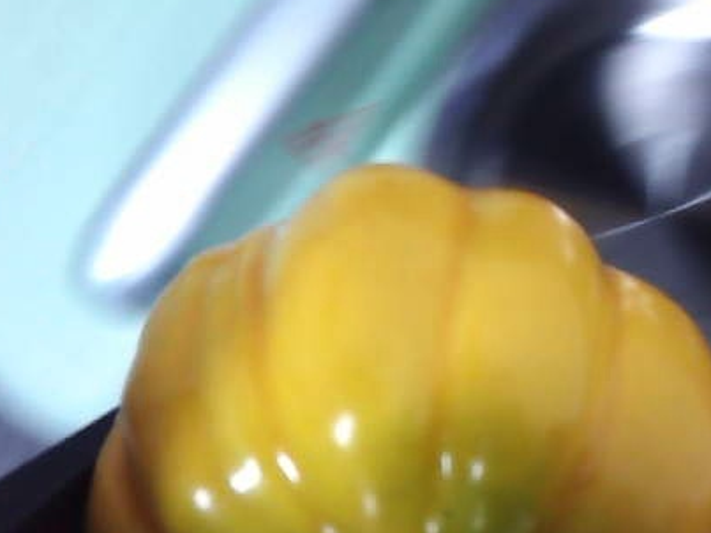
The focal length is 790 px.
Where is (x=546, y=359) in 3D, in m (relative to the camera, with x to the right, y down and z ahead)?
(0.018, 0.009, 0.074)

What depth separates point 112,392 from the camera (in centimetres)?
24.4

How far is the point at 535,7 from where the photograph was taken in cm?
19.1

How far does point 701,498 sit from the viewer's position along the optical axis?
0.076 m

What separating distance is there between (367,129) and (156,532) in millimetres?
169

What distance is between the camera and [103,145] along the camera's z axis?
0.762ft

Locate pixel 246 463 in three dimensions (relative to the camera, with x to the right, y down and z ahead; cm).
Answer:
(-1.0, 1.7, 7.3)

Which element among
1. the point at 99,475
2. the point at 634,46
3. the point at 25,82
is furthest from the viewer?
the point at 25,82

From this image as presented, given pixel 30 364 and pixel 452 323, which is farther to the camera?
pixel 30 364

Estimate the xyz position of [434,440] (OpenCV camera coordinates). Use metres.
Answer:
(0.007, 0.015, 0.071)

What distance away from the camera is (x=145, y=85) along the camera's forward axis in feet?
0.748

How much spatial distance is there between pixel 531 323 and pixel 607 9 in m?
0.147

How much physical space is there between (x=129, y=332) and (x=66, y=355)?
21mm

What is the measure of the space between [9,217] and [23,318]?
30 mm

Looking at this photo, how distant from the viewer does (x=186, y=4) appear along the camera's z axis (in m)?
0.224

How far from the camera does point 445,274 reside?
3.06 inches

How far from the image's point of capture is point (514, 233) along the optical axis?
83mm

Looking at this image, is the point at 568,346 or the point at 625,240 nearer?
the point at 568,346

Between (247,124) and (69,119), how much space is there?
0.068 metres

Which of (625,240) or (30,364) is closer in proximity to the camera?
(625,240)

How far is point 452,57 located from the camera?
224mm

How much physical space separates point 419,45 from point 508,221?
0.489 ft

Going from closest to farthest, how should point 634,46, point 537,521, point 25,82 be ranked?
point 537,521, point 634,46, point 25,82
